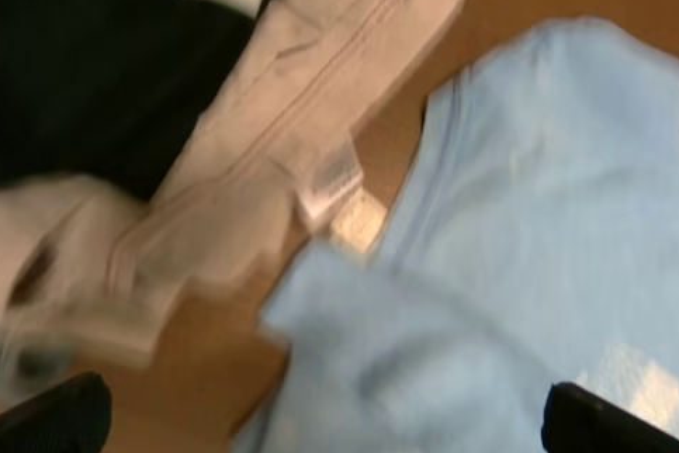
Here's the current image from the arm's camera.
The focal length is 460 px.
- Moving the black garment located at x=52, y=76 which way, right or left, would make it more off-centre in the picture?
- Left.
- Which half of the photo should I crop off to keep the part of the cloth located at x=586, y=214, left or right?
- Left.
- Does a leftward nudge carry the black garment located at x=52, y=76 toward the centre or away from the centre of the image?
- Away from the centre.
